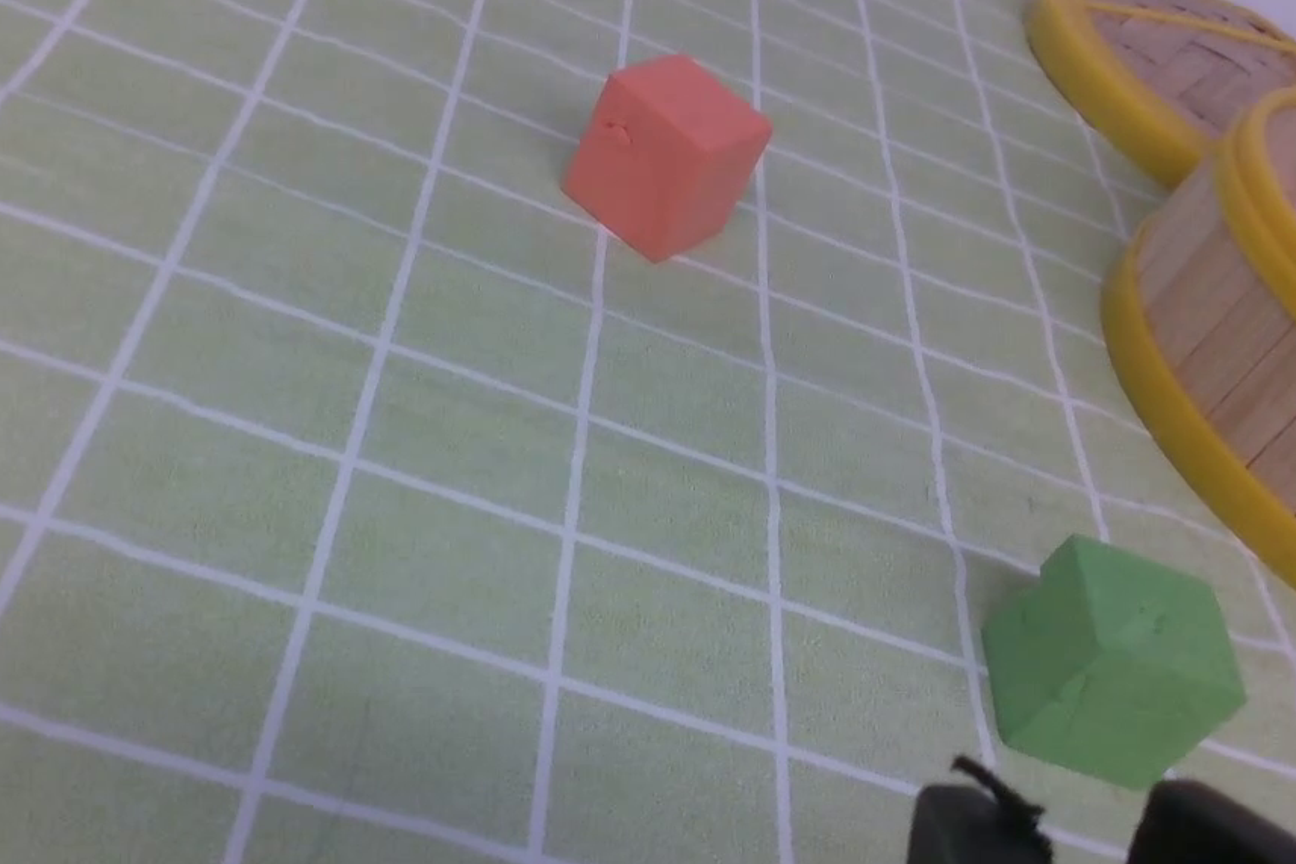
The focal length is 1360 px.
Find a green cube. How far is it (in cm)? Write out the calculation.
Pixel: (1107, 645)
Edge pixels: (1075, 770), (1150, 562)
Size in pixels = sqrt((1150 - 1075)^2 + (770 - 562)^2) = 221 px
Real size ≈ 4.7 cm
Depth = focal length * real size / size in pixels = 1360 * 4.7 / 221 = 28.9 cm
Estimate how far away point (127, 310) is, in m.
0.281
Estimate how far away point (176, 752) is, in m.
0.219
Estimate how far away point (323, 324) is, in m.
0.301
